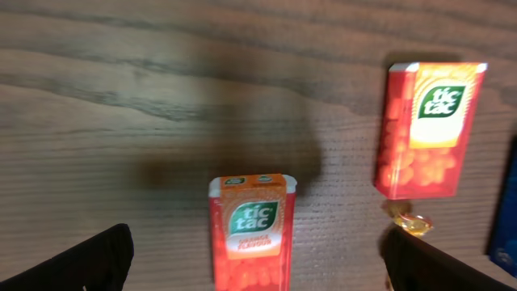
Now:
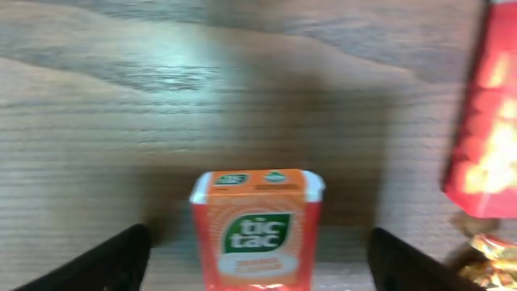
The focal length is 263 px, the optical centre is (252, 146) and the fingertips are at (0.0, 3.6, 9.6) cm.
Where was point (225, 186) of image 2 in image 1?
[232, 185]
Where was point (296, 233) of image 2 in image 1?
[281, 215]
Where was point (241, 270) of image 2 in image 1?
[242, 246]
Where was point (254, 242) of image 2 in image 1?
[252, 224]
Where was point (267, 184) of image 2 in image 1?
[260, 183]
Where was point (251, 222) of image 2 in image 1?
[250, 209]
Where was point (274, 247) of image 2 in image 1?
[265, 227]
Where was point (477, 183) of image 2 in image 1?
[392, 178]
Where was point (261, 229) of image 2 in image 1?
[257, 214]
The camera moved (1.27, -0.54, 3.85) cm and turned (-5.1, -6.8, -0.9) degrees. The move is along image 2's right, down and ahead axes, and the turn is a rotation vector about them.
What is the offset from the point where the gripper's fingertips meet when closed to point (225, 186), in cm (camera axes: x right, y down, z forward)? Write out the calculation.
Match in image 1: (232, 185)
Lens distortion: small
Corrected for the turn = (232, 185) rotated by (5.1, 6.8, 0.9) degrees = (263, 161)
Disparity in x = 263 - 225 = 38 px
Pixels from centre = 263 - 252 = 11 px
Depth = (focal length * move right - pixels from centre * move ahead) / disparity = (263 * 1.27 - 11 * 3.85) / 38 = (334.01 - 42.35) / 38 = 291.66 / 38 = 7.7 cm
Right of the camera = (x - centre x) * depth / focal length = (225 - 252) * 7.7 / 263 = -0.8 cm
Down from the camera = (y - centre y) * depth / focal length = (186 - 146) * 7.7 / 263 = 1.2 cm
Offset = (right, down, depth) - fingertips = (-0.8, 1.2, 7.7) - (0.0, 3.6, 9.6) = (-0.8, -2.4, -1.9) cm
Between the fingers? no
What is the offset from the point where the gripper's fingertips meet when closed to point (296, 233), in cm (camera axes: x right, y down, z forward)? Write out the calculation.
Match in image 1: (281, 215)
Lens distortion: small
Corrected for the turn = (281, 215) rotated by (5.1, 6.8, 0.9) degrees = (311, 192)
Disparity in y = 192 - 233 = -41 px
Pixels from centre = 192 - 146 = 46 px
Depth = (focal length * move down - pixels from centre * move ahead) / disparity = (263 * (-0.54) - 46 * 3.85) / (-41) = (-142.02 - 177.1) / (-41) = -319.12 / (-41) = 7.8 cm
Right of the camera = (x - centre x) * depth / focal length = (296 - 252) * 7.8 / 263 = 1.3 cm
Down from the camera = (y - centre y) * depth / focal length = (233 - 146) * 7.8 / 263 = 2.6 cm
Offset = (right, down, depth) - fingertips = (1.3, 2.6, 7.8) - (0.0, 3.6, 9.6) = (1.3, -1.0, -1.8) cm
Between the fingers? maybe
